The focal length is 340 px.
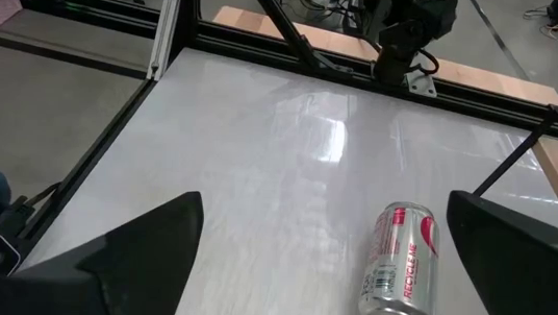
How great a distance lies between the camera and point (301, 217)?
38.8 cm

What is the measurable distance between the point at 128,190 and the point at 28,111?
1.455 metres

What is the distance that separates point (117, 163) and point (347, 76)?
38.0 cm

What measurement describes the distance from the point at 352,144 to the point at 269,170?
5.38 inches

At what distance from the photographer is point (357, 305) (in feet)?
1.081

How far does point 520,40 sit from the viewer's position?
2.888 meters

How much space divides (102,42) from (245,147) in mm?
1814

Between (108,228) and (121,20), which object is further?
(121,20)

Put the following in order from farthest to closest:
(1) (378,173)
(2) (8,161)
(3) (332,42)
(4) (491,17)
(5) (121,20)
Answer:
(4) (491,17) → (2) (8,161) → (3) (332,42) → (5) (121,20) → (1) (378,173)

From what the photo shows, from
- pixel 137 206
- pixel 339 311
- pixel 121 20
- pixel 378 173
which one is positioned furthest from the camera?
pixel 121 20

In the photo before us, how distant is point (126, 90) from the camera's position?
5.440ft

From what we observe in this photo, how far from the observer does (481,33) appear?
283.2cm

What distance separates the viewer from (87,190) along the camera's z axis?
1.221 ft

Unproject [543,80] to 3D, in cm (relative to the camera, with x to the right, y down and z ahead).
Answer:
(201.0, -58.0, 243.3)

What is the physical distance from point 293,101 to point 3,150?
1.344m

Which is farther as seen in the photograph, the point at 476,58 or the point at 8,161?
the point at 476,58

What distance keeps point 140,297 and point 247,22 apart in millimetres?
665

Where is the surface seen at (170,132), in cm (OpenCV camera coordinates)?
(-14.2, -3.2, 44.8)

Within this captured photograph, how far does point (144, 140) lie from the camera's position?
433 millimetres

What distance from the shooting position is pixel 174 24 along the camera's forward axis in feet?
1.704

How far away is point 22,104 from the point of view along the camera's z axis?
1.512 m

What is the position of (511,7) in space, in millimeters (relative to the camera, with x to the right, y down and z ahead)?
(2491, -1598, 3443)

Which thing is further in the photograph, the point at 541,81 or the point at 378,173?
the point at 541,81
